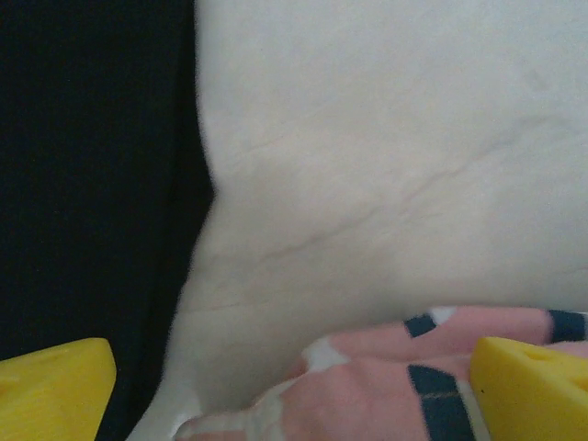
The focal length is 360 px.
- Shift the hand to face the black shirt at (92,184): how much over and up or down? Answer in a sentence.
- Aiming the tool tip at the black shirt at (92,184) without moving forward requires 6.7 cm left and 3.1 cm up.
- Along the tool's pointing axis, how far past the tip is the black shirt at (92,184)? Answer in a sentence.
- The axial distance from the jaws to the black shirt at (92,184) is 4.6 cm.
